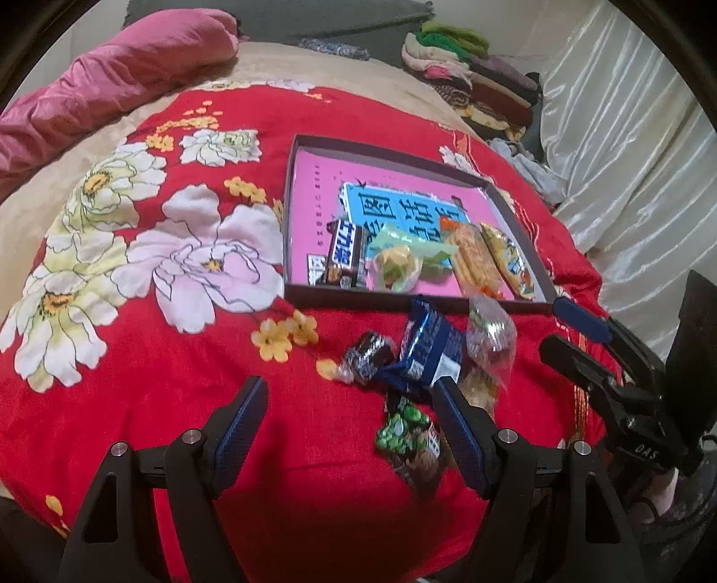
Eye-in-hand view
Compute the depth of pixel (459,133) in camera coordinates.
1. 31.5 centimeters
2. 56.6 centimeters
2.
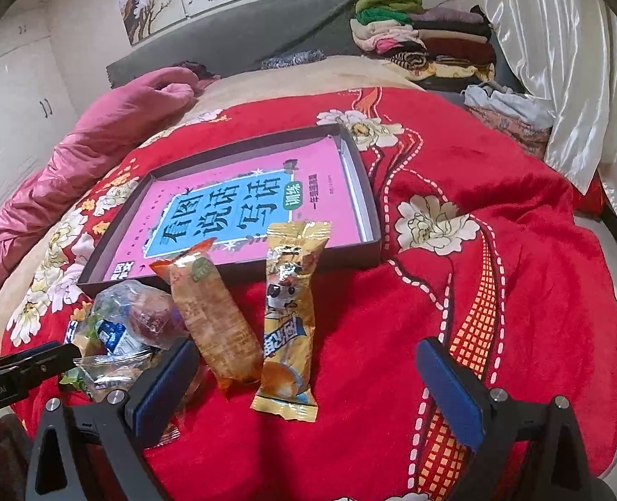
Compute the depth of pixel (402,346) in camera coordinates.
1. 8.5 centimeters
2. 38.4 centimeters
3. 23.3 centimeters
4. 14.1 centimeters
4.
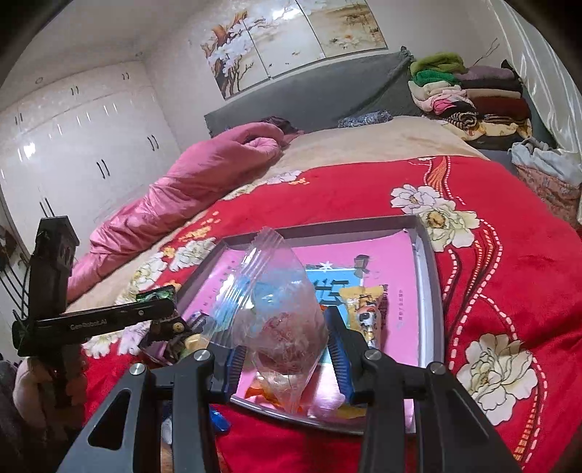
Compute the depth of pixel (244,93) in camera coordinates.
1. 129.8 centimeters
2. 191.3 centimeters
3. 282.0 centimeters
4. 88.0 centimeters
2.
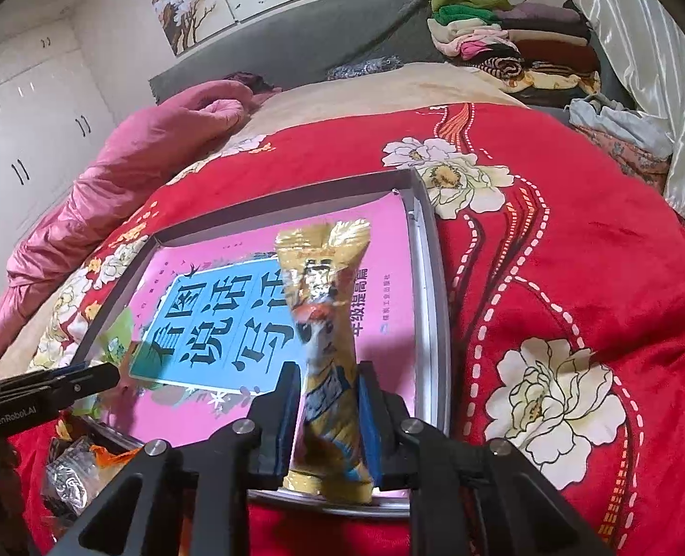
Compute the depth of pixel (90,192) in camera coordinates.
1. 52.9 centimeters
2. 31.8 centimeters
1.
